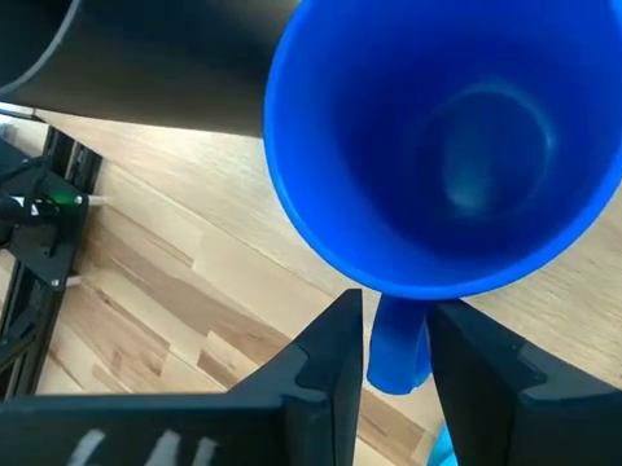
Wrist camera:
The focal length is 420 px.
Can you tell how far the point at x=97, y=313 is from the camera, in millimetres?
The camera is 529 mm from the point at x=97, y=313.
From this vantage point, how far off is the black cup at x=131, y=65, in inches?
Roughly 4.2 in.
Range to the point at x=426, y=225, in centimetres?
Approximately 14.8 cm.
